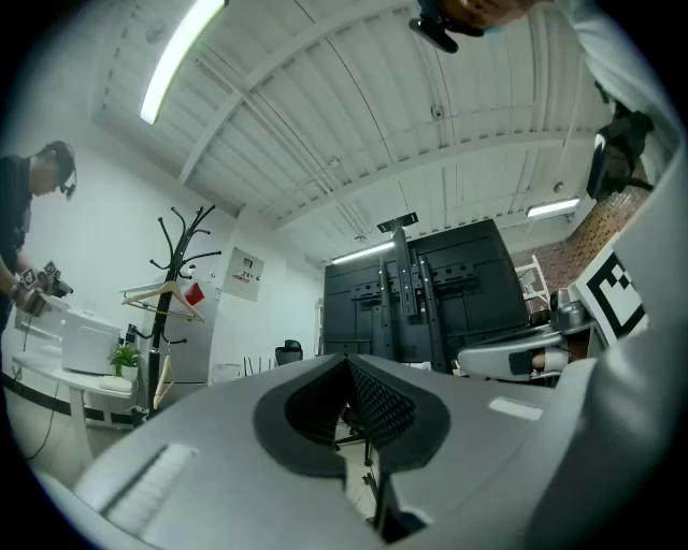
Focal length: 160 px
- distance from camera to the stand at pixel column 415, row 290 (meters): 0.74
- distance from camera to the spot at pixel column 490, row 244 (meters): 0.65
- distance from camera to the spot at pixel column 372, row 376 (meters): 0.08
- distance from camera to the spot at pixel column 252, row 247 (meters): 2.03
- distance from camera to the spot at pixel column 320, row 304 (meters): 3.26
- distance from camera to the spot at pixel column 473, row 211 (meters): 2.08
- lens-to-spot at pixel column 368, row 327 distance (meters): 0.90
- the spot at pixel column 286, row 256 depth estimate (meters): 2.60
